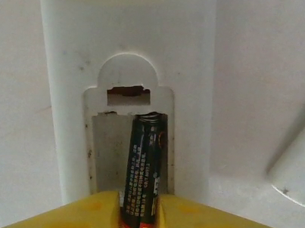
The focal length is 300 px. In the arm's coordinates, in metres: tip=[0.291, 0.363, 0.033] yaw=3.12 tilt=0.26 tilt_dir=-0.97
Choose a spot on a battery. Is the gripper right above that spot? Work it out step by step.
Battery: at (145, 161)
Going straight down, the gripper lands at: (141, 206)
Offset right in the image ≈ 0.002 m
Offset up in the image ≈ 0.018 m
Image right, in the arm's axes = (cos(yaw), sin(yaw)) = (cos(3.12), sin(3.12)) = (-1.000, 0.022)
Image up, in the arm's axes = (-sin(yaw), cos(yaw)) = (-0.022, -1.000)
Move = offset right × image right + offset up × image up = 0.002 × (-1.000, 0.022) + 0.018 × (-0.022, -1.000) = (-0.002, -0.018) m
Target = tip + move = (0.291, 0.363) + (-0.002, -0.018) = (0.289, 0.345) m
Distance to move = √((-0.002)² + (-0.018)²) = 0.018 m
Lined up (within 0.02 m)? 0.018 < 0.02, so yes
